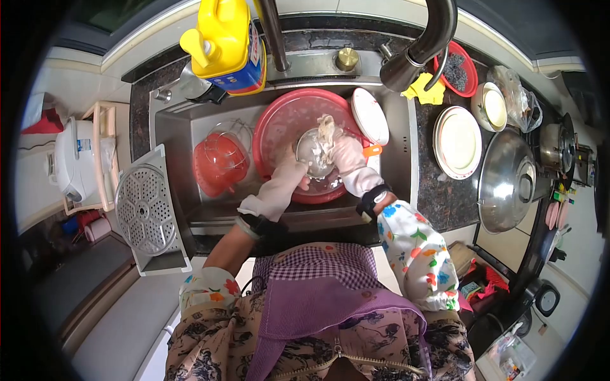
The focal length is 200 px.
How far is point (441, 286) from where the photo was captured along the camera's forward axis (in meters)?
0.215

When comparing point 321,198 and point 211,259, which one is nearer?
point 211,259

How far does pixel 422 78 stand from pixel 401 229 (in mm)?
380

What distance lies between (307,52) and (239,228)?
0.420 metres

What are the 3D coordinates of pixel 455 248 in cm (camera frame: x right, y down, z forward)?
(117.9, 48.9, 123.4)

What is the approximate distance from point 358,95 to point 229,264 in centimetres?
55.3

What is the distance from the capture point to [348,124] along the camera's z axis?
53.4 cm

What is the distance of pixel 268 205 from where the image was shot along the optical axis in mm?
348

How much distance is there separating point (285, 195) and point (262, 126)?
0.258 metres

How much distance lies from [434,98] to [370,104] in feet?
0.685

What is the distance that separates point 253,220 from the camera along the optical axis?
34.2 cm

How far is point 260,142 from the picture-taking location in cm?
53.1

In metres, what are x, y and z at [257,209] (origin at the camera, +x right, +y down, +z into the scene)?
(-0.101, 0.037, 0.342)

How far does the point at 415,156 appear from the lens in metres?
0.452

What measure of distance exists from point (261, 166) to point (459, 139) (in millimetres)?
546

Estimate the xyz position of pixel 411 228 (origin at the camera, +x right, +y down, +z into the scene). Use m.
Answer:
(0.171, 0.067, 0.304)

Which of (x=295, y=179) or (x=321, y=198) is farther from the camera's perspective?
(x=321, y=198)

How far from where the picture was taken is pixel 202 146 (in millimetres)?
575

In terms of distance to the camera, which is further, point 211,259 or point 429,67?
point 429,67

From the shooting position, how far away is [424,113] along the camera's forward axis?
42.1 cm

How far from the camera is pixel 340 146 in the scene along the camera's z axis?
0.411 metres
